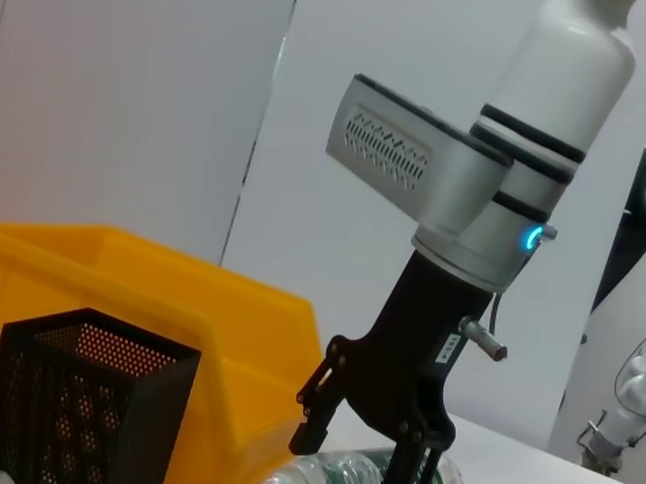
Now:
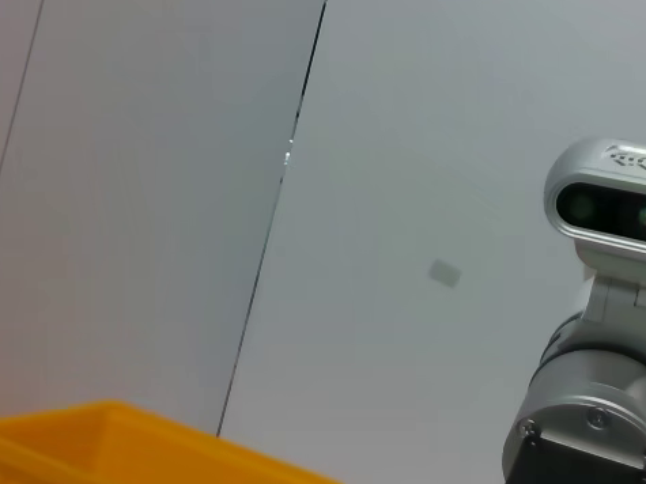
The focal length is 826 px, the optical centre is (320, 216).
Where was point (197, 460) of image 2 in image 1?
[182, 277]
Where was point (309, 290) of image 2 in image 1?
[303, 155]
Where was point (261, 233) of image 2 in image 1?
[260, 99]
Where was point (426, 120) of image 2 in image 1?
out of view
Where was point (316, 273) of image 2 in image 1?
[310, 140]
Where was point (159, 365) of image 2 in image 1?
[158, 211]
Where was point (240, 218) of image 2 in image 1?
[238, 81]
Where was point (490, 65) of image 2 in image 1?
out of view
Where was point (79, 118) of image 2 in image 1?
out of view
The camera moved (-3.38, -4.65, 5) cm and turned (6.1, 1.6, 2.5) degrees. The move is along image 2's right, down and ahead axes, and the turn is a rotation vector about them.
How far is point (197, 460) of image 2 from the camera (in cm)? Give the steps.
In image 1: (182, 277)
Lens distortion: small
Corrected for the turn = (182, 277) rotated by (-6.1, -1.6, -2.5) degrees = (161, 374)
Parallax in y = 374 - 460 = -86 px
Pixels from centre = 374 - 216 = 158 px
Depth = (focal length × move down - pixels from centre × move ahead) / parallax = (826 × (-4.65) - 158 × 5) / (-86) = (-3840.9 - 790) / (-86) = -4630.9 / (-86) = 53.8 cm
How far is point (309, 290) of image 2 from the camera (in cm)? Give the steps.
In image 1: (303, 155)
Lens distortion: small
Corrected for the turn = (303, 155) rotated by (-6.1, -1.6, -2.5) degrees = (279, 244)
Parallax in y = 244 - 290 = -46 px
Pixels from centre = 244 - 216 = 28 px
Depth = (focal length × move down - pixels from centre × move ahead) / parallax = (826 × (-4.65) - 28 × 5) / (-46) = (-3840.9 - 140) / (-46) = -3980.9 / (-46) = 86.5 cm
